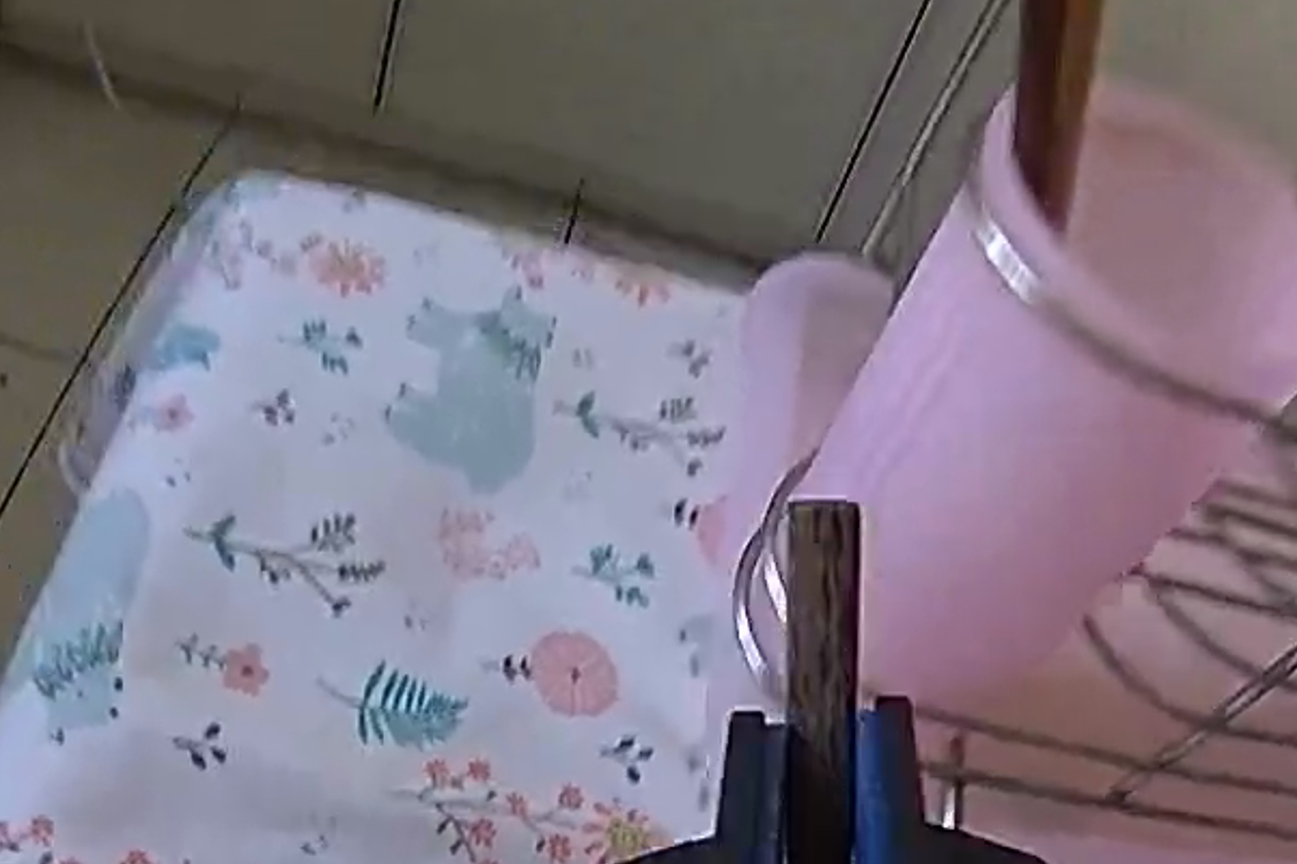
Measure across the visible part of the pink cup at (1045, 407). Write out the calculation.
Real span ≈ 5.5 cm
Edges: (888, 325), (1204, 491)
Span in the image = √((1204 − 888)² + (491 − 325)²) = 357 px
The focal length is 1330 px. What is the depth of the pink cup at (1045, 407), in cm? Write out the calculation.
Distance = focal length × real span ÷ span in the image = 1330 × 5.5 ÷ 357 = 20.5 cm
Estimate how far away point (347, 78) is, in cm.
103.6
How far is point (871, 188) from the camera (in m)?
1.107
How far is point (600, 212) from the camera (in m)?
1.133
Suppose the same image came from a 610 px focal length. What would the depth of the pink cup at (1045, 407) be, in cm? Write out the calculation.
Distance = focal length × real span ÷ span in the image = 610 × 5.5 ÷ 357 = 9.4 cm
